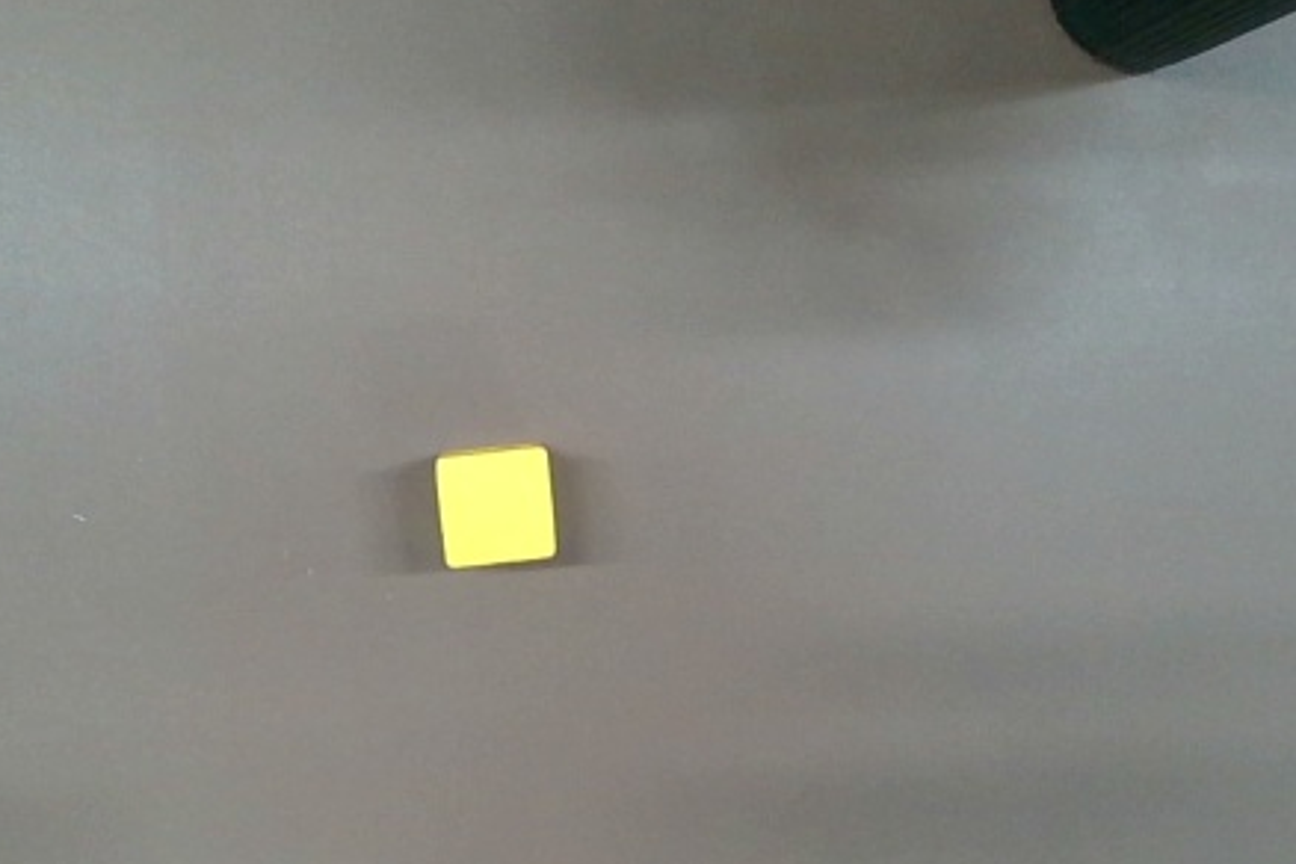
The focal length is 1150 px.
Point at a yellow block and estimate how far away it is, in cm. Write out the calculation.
Pixel: (495, 489)
Opposite edges: (490, 451), (502, 563)
Size in pixels = √((502 - 490)² + (563 - 451)²) = 113 px
Actual size ≈ 5.0 cm
Depth = focal length × actual size / size in pixels = 1150 × 5.0 / 113 = 50.9 cm
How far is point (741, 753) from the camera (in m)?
0.582
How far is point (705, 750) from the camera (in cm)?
58.2
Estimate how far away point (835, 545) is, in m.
0.561
